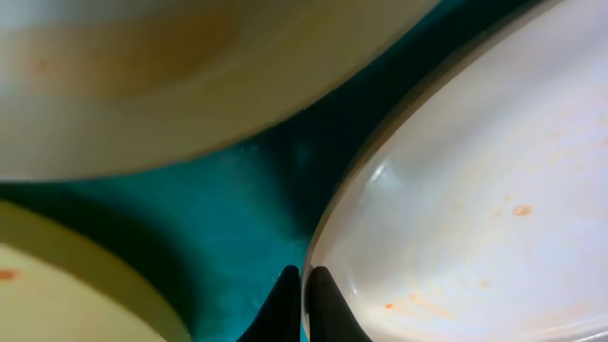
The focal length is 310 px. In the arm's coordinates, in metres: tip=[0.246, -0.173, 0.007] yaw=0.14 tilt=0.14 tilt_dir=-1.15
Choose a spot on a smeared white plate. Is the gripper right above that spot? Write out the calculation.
Smeared white plate: at (475, 190)
Spot straight below the gripper: (301, 244)
Offset right in the picture: about 0.055 m
Offset up in the picture: about 0.024 m
Picture right, in the arm's axes = (cos(yaw), sin(yaw)) = (cos(0.14), sin(0.14)) = (0.990, 0.140)
Picture up, in the arm's axes = (-sin(yaw), cos(yaw)) = (-0.140, 0.990)
Move = offset right * picture right + offset up * picture up = 0.055 * (0.990, 0.140) + 0.024 * (-0.140, 0.990) = (0.051, 0.031) m
Target = tip + move = (0.246, -0.173) + (0.051, 0.031) = (0.297, -0.142) m
Length of the move = sqrt(0.051^2 + 0.031^2) = 0.060 m
Lined up (within 0.02 m)? 0.060 >= 0.02, so no
